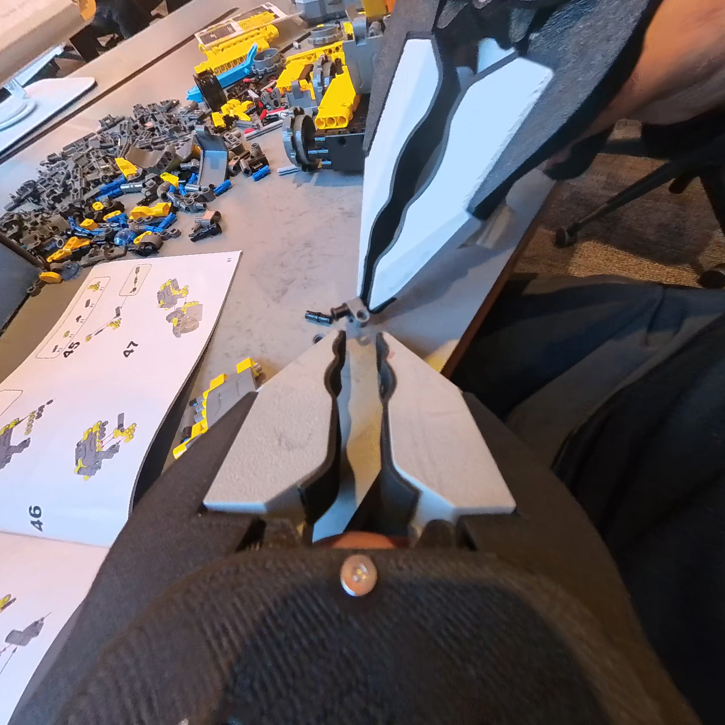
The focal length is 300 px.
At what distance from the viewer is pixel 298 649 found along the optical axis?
0.042 meters

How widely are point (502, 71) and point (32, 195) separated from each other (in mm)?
423

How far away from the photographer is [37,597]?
0.383ft

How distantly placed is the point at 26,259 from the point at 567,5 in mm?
350

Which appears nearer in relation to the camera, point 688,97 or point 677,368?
point 688,97

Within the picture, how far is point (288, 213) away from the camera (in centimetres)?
22.7

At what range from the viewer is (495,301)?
295 millimetres

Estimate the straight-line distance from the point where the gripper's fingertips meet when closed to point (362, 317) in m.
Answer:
0.010

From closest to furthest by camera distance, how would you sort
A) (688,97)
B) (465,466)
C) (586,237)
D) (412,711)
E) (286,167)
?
(412,711) < (465,466) < (688,97) < (286,167) < (586,237)

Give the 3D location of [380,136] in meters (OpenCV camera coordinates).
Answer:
(0.008, -0.097, 0.131)

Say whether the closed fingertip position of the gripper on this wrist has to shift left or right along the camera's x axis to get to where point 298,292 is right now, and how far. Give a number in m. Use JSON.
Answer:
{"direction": "left", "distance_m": 0.039}

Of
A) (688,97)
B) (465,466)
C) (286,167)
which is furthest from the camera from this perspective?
(286,167)

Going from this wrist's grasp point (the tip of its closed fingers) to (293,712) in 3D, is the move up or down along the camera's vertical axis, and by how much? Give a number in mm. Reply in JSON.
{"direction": "down", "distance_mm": 58}

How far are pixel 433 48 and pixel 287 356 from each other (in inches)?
5.58

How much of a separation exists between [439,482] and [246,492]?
0.140 feet

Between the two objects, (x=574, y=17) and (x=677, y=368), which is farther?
(x=677, y=368)

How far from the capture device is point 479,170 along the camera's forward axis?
0.341ft

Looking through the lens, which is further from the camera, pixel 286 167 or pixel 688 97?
pixel 286 167

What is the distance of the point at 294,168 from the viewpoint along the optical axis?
24.7 centimetres

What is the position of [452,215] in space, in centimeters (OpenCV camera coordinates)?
(3.3, -5.4, 11.2)

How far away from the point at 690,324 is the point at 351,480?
246mm

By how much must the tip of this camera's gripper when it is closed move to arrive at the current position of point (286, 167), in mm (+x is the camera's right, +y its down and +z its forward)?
(-62, -144, 96)

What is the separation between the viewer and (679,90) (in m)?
0.116

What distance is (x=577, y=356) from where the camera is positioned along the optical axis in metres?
0.238

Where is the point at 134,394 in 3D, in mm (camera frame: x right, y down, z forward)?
(-122, 17, 163)

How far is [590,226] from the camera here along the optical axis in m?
0.989

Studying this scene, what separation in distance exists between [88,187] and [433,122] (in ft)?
1.138
